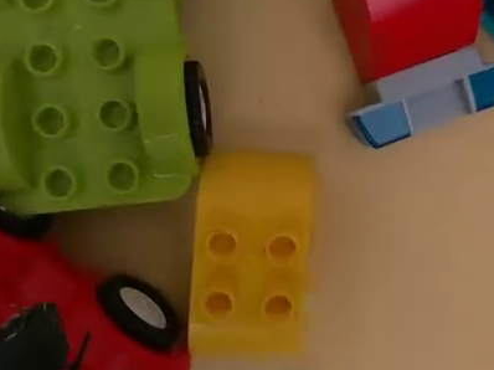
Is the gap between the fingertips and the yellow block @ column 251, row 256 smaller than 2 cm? no
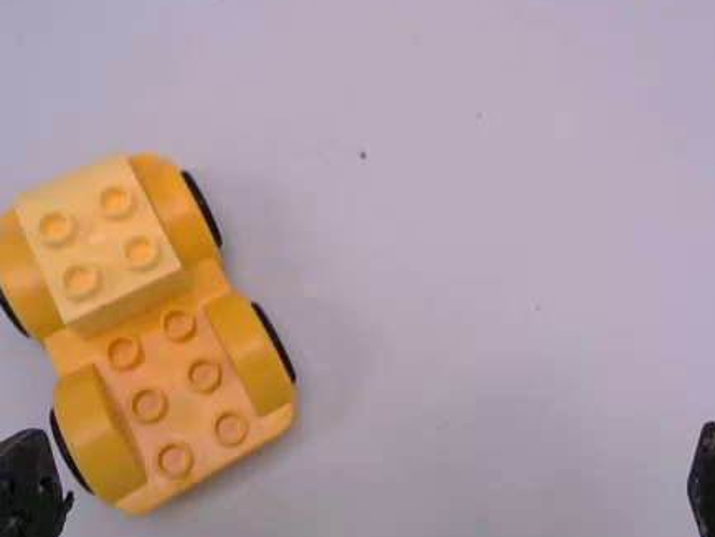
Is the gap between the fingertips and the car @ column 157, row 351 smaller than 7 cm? no
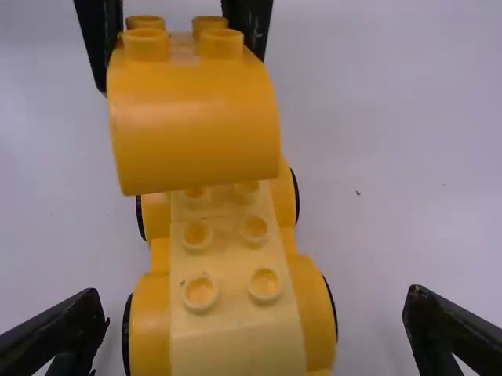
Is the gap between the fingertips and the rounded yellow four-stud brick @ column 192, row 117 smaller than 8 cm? yes
